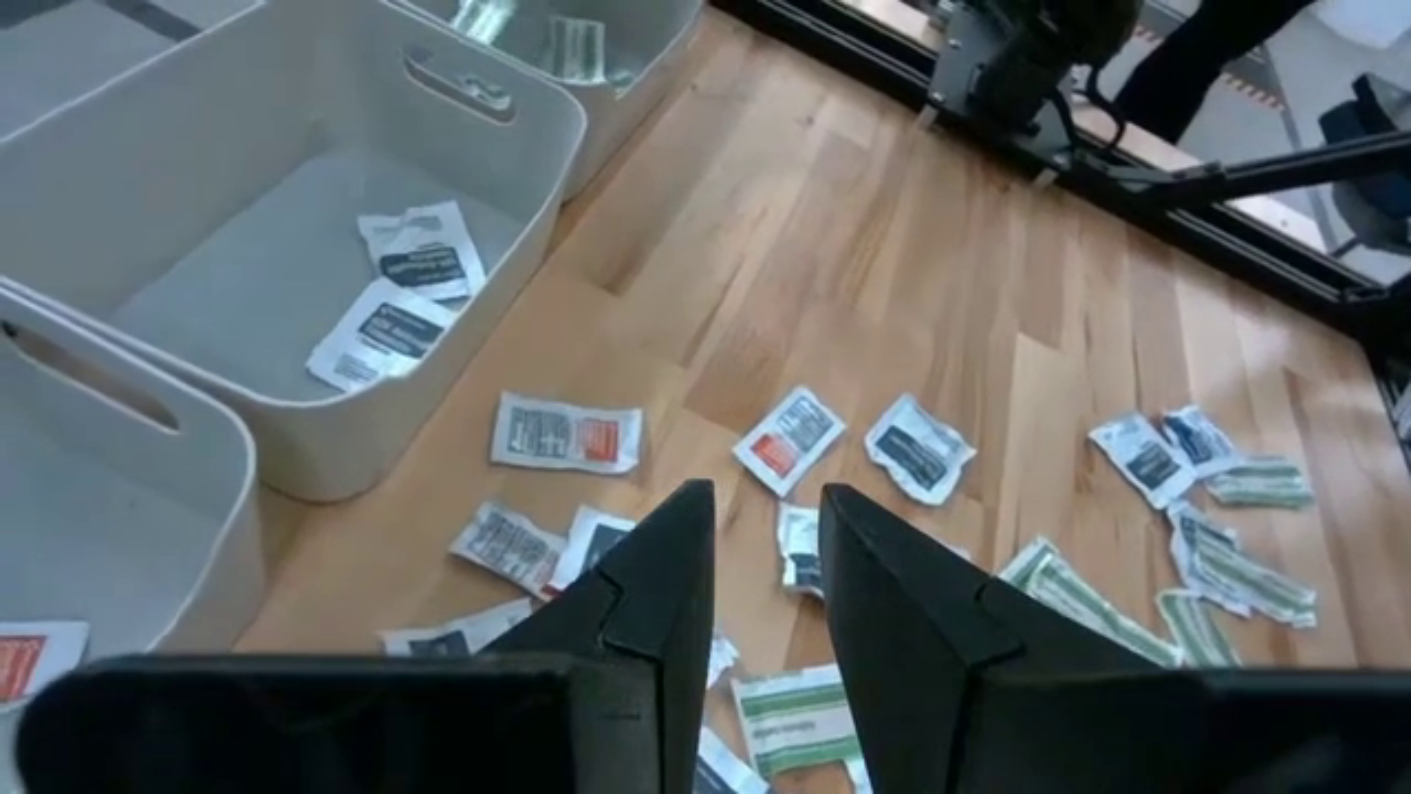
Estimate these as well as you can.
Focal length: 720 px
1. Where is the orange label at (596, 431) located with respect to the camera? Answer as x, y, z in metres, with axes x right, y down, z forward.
(-0.051, 0.013, 0.319)
